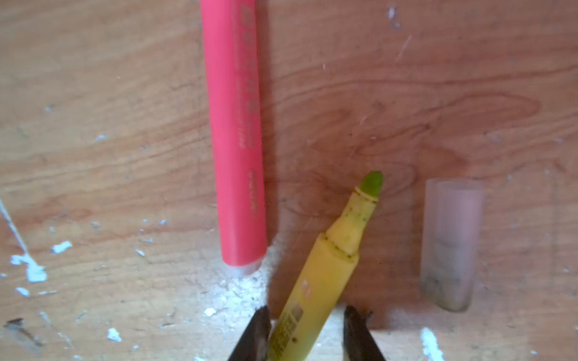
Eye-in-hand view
straight-line distance the pink pen at pixel <233, 115> to the yellow pen at pixel <328, 263> = 5.2 cm
further back: the bench at pixel <500, 76> or the spot at pixel <42, 8> = the spot at pixel <42, 8>
distant one of the spot at pixel <33, 122>, the yellow pen at pixel <328, 263> = the spot at pixel <33, 122>
the pink pen at pixel <233, 115> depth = 7.5 cm
the bench at pixel <500, 76> distance from the spot at pixel <179, 154> = 10.5 cm
